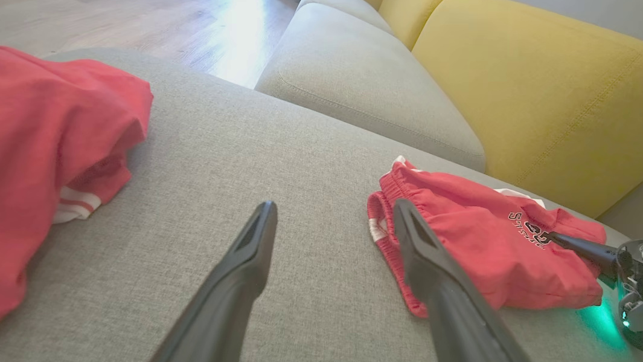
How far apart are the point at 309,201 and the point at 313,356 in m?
0.12

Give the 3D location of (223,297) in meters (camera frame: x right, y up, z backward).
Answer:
(-0.023, -0.027, -0.069)

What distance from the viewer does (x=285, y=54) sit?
2.241ft

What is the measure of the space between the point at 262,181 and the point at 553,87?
27.48 inches

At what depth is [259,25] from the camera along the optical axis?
2.04 metres

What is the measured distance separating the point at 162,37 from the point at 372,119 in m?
1.21

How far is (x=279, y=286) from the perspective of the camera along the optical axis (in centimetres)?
19.3

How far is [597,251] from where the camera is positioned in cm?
27.2

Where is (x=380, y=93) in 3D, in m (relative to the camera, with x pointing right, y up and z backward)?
(0.130, 0.193, -0.652)

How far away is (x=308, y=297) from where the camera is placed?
195 millimetres

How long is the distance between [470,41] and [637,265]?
0.97 m

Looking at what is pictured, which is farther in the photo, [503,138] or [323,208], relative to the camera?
[503,138]

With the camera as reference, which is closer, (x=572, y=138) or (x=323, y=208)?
(x=323, y=208)

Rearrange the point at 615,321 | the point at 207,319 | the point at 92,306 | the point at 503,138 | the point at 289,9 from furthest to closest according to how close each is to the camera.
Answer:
the point at 289,9 → the point at 503,138 → the point at 615,321 → the point at 92,306 → the point at 207,319

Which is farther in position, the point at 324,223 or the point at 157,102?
the point at 157,102

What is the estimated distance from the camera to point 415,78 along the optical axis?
0.86 m

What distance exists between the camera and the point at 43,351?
0.440ft

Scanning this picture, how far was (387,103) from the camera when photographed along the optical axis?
2.103 feet

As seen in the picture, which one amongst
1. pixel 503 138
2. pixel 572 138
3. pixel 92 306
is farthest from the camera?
pixel 503 138

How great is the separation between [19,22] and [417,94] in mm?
1391

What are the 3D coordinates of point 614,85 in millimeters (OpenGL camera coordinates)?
(563, 184, -522)

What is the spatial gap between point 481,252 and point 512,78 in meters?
0.73

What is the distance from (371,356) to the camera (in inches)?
7.07
